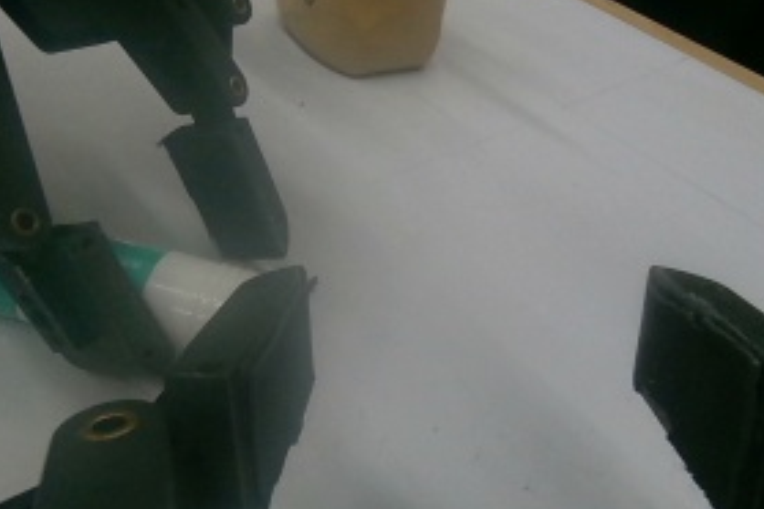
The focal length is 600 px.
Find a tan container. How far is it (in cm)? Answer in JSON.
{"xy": [362, 12], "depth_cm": 25.2}
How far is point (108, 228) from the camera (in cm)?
17.7
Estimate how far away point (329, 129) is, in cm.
23.9
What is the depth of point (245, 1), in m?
0.155
